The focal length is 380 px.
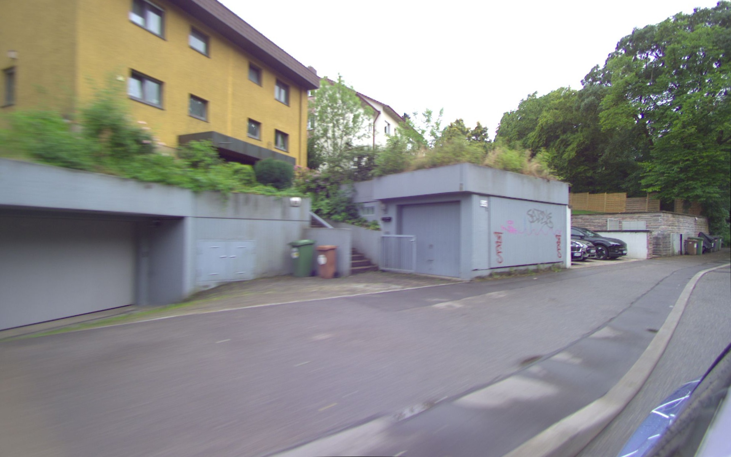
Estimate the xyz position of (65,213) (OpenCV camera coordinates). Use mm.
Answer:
(-6359, -218, 8139)

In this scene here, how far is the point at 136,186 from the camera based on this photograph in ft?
27.8

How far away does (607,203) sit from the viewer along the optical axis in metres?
34.7

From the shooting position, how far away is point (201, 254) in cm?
1027

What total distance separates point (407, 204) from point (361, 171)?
2.45 metres

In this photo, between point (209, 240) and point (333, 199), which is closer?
point (209, 240)

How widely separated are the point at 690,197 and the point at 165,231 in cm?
3270

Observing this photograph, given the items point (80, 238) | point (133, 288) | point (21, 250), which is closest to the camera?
point (21, 250)

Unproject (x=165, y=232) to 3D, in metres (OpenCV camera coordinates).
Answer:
(-5.21, 0.22, 10.08)

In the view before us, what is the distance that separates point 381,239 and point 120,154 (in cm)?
755

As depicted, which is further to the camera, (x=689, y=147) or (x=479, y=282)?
(x=689, y=147)

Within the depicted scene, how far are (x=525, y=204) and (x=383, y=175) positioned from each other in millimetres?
4505

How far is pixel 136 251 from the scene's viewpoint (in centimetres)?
1009

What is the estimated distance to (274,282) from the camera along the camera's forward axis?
1013 centimetres

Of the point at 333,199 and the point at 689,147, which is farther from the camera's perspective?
the point at 689,147

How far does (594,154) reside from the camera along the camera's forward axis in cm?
3654

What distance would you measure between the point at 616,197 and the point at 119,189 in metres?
38.0

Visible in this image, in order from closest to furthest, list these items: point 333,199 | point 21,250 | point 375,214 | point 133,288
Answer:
point 21,250, point 133,288, point 375,214, point 333,199

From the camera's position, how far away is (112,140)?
864 cm

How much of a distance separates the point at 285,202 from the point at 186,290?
147 inches

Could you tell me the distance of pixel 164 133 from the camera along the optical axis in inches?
548

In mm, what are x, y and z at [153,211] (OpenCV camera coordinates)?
(-4885, -273, 8897)

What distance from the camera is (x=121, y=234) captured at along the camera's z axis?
31.9 feet
